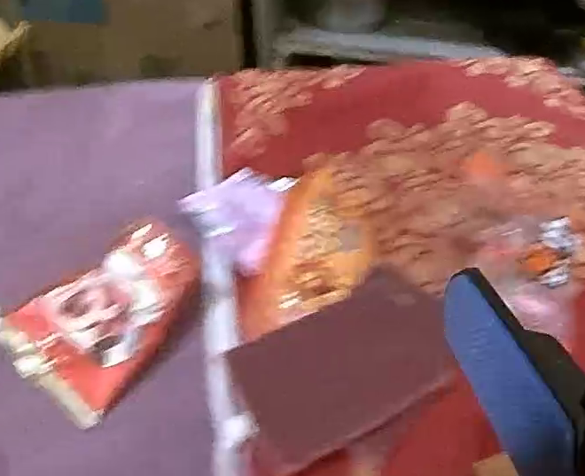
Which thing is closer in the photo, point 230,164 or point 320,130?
point 230,164

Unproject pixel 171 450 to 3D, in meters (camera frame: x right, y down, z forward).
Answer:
(-0.049, 0.094, 0.223)

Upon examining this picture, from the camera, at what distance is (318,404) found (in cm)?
21.2

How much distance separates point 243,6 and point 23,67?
1.176 feet

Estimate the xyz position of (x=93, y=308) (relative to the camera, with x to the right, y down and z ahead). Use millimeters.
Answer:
(-93, 36, 250)

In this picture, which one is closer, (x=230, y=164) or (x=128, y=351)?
(x=128, y=351)

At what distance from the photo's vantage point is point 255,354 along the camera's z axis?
228mm

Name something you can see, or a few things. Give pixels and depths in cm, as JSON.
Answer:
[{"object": "table", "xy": [5, 199], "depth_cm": 33.3}]

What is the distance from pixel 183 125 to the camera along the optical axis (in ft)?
1.289

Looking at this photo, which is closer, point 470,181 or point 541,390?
point 541,390

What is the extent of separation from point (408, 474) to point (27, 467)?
16.1 cm

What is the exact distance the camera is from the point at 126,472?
0.213 m

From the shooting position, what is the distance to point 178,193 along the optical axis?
34.6 cm

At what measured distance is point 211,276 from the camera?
0.297 metres

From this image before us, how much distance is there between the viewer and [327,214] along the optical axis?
0.956 ft

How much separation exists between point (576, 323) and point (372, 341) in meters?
0.125

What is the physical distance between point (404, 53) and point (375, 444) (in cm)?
71.6

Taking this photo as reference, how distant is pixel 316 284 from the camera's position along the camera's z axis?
26.4 cm
